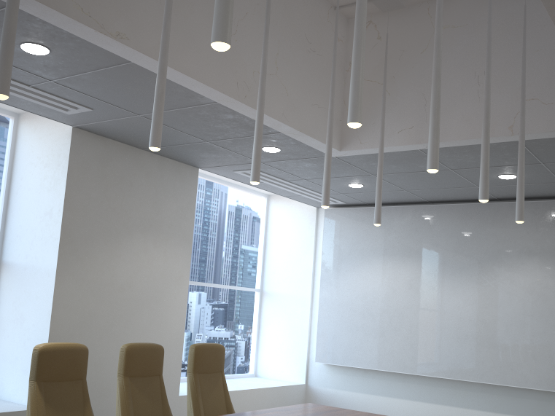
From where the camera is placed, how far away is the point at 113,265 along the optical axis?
23.6 ft

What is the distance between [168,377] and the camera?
25.6 feet

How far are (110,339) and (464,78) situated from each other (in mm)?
4628

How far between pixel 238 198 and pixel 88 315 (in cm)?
431

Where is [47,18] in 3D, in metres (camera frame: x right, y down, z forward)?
(-1.48, -1.22, 4.20)

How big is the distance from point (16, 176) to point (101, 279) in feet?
5.00

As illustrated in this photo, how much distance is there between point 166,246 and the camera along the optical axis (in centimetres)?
788

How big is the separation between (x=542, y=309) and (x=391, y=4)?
4443mm

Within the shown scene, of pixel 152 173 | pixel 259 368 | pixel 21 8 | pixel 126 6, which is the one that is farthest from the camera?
pixel 259 368

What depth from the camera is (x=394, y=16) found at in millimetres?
6918

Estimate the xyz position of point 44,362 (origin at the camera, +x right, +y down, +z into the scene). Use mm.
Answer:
(-1574, 1046, 4333)

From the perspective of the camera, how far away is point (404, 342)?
9.36 m

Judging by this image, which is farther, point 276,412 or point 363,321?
point 363,321

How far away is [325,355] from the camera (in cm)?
1004

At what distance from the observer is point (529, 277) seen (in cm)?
853

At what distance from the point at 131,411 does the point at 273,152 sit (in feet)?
11.3

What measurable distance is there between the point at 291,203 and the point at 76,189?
4899 mm

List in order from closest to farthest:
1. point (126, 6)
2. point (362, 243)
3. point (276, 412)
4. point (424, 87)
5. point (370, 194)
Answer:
1. point (126, 6)
2. point (276, 412)
3. point (424, 87)
4. point (370, 194)
5. point (362, 243)

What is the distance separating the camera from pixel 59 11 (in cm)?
409

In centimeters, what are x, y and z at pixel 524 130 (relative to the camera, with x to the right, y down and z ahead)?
(213, -67, 562)

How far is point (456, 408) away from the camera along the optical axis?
8961 millimetres

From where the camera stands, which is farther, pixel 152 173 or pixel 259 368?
pixel 259 368

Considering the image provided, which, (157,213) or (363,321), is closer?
(157,213)
